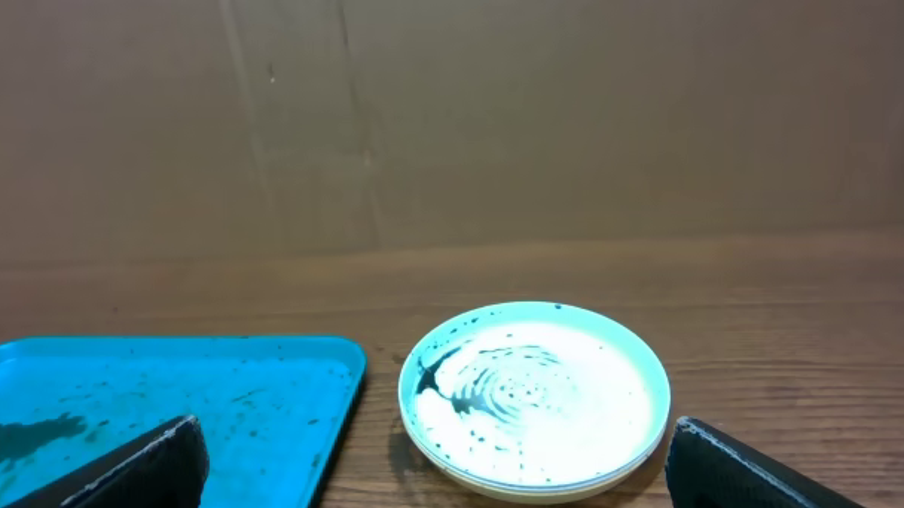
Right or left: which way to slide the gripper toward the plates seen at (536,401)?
Right.
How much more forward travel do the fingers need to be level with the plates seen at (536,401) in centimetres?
Roughly 19.7 centimeters.
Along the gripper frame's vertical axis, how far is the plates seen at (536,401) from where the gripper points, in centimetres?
Down: 15.6 centimeters.
